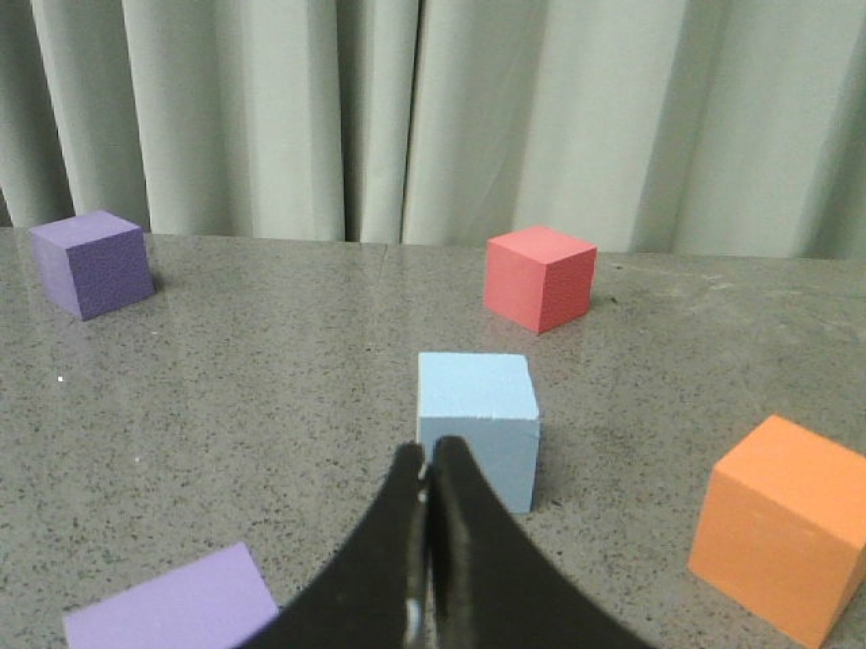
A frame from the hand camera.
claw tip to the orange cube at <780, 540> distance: 22 cm
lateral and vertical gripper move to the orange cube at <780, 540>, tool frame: right 14 cm / down 11 cm
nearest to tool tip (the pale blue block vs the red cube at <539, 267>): the pale blue block
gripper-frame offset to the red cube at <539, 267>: right 8 cm / down 7 cm / forward 37 cm
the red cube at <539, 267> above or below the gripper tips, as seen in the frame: above
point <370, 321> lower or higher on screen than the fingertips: higher
